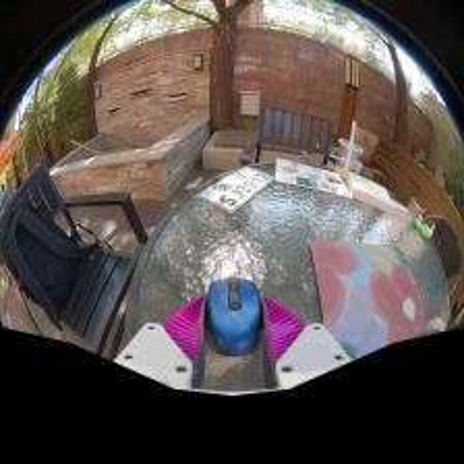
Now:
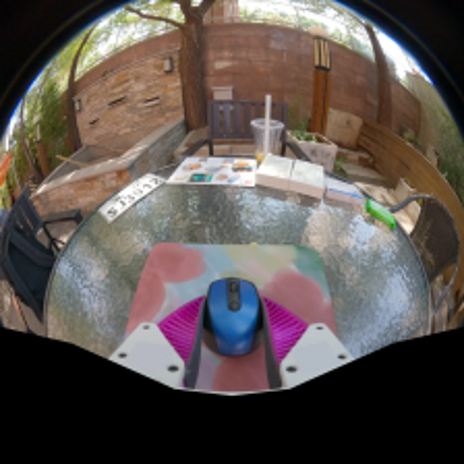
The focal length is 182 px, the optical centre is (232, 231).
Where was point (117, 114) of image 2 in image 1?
[139, 106]
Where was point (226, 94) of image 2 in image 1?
[254, 98]
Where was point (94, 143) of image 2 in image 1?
[111, 133]
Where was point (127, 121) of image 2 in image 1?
[149, 113]
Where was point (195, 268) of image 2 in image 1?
[352, 261]
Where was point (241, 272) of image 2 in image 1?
[377, 263]
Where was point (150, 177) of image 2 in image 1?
[252, 171]
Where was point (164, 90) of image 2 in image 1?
[192, 87]
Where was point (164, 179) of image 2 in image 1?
[271, 176]
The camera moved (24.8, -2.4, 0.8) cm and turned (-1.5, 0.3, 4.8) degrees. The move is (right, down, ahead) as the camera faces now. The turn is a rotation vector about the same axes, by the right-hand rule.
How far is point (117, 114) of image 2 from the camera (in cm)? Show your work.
In image 1: (139, 106)
Lens distortion: too large to triangulate
Depth ≈ 229.1 cm
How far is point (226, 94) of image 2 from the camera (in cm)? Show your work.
In image 1: (254, 98)
Lens distortion: too large to triangulate
Depth ≈ 228.5 cm
